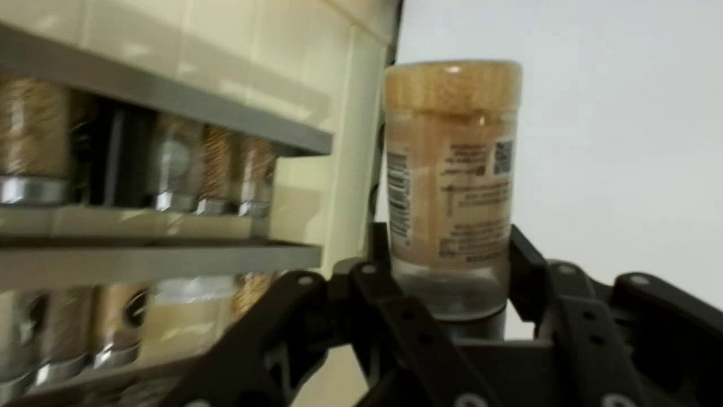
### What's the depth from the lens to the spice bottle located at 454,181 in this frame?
approximately 12.5 cm

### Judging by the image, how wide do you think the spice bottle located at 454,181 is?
approximately 4.0 cm

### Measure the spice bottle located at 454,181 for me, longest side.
approximately 8.1 cm

